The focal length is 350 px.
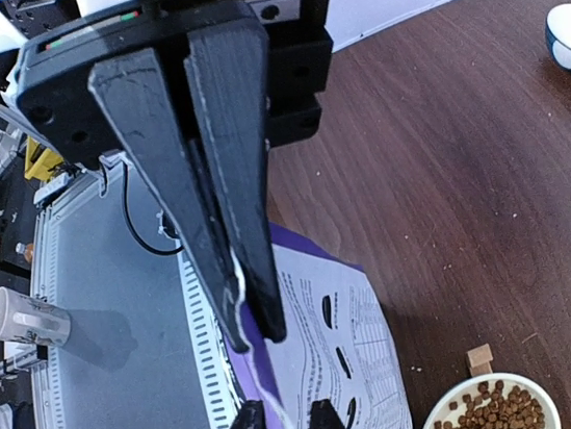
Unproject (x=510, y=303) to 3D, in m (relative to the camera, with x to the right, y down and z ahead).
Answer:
(0.226, 0.087, 0.297)

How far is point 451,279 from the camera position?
33.4cm

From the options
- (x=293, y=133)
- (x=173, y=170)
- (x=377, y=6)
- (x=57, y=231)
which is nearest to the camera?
(x=173, y=170)

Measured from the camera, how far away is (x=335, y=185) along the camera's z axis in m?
0.434

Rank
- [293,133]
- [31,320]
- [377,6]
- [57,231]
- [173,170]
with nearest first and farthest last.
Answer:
[173,170], [293,133], [31,320], [377,6], [57,231]

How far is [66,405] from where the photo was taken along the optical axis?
0.478 metres

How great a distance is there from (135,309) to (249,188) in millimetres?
486

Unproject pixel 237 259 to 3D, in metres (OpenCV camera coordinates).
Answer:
(-0.011, 0.010, 0.077)

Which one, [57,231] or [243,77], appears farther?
[57,231]

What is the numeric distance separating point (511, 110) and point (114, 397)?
0.683m

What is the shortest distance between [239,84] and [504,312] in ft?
1.117

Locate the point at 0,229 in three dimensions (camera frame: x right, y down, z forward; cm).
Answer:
(-274.1, 12.1, 262.9)

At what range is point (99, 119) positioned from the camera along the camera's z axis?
0.331ft

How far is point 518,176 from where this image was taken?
340 mm

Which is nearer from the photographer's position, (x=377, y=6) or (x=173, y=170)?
(x=173, y=170)

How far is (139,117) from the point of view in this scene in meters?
0.076

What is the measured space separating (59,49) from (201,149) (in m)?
0.054

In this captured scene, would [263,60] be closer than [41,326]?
Yes

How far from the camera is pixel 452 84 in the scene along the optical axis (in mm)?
420

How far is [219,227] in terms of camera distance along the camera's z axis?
78 mm

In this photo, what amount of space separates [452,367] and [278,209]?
281 millimetres

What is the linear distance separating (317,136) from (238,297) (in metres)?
0.421

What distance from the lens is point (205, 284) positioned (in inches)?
3.04
